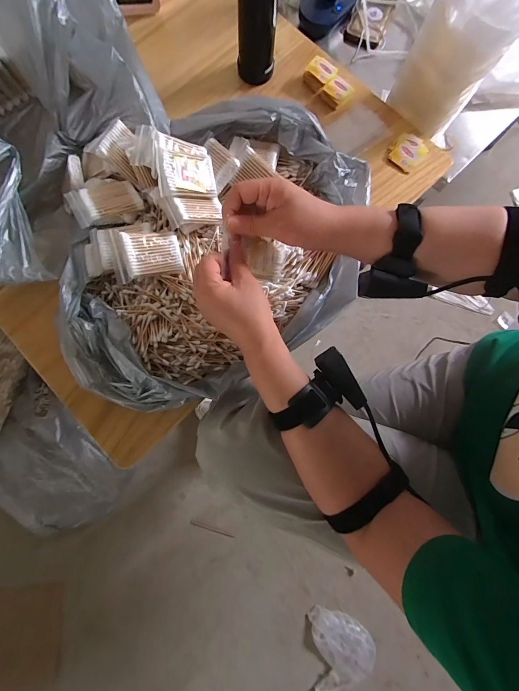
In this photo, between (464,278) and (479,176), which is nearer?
(464,278)

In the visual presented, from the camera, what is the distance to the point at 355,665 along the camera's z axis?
0.864 m

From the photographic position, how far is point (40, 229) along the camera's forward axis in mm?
504

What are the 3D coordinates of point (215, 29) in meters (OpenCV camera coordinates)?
(-0.088, -0.629, 0.614)

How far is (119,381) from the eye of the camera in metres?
0.407

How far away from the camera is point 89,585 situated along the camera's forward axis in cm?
83.5

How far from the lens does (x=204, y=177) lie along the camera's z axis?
0.430m

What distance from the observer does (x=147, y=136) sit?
431 mm

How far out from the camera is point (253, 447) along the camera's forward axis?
1.154ft

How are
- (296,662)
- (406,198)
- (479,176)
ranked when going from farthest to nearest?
(479,176) > (296,662) > (406,198)

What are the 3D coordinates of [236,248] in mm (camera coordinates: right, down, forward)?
(-27, -110, 350)

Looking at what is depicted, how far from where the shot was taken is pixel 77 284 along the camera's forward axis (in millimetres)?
434

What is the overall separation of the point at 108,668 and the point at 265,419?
3.662ft

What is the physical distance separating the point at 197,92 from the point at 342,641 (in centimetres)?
138.3

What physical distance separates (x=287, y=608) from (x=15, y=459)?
0.827 metres

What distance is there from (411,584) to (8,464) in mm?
919

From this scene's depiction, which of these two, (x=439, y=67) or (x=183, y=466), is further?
(x=183, y=466)

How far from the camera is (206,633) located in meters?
0.841

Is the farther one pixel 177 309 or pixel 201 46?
pixel 201 46

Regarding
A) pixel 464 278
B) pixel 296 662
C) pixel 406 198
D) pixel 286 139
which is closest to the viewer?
pixel 464 278

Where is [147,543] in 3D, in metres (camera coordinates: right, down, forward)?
(-0.317, 0.562, 0.876)

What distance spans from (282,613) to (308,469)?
0.806 metres

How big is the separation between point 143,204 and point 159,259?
0.096 meters
